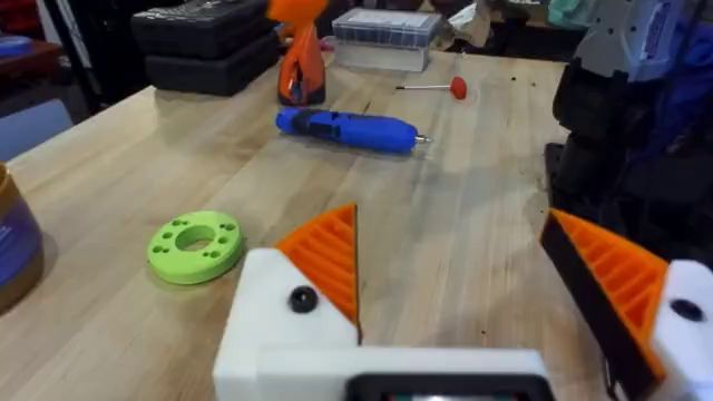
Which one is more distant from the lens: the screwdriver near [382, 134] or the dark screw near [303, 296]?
screwdriver

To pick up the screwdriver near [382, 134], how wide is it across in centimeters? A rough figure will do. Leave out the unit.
4

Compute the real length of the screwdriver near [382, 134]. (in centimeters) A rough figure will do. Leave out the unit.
23

